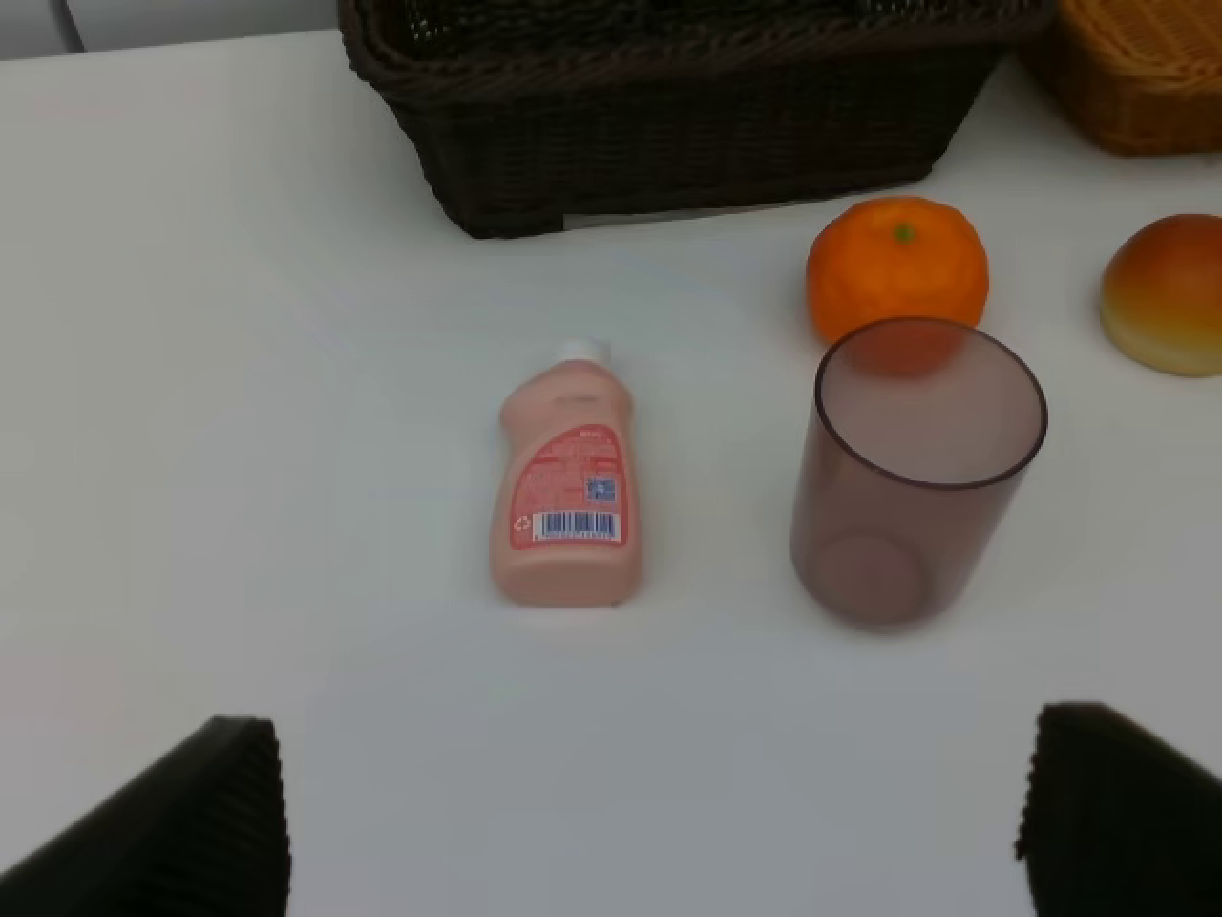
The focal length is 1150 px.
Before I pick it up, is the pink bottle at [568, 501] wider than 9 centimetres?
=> no
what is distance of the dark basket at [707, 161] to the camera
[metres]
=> 0.514 metres
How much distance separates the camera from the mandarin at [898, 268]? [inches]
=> 18.0 inches
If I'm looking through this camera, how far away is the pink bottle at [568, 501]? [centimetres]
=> 41.0 centimetres
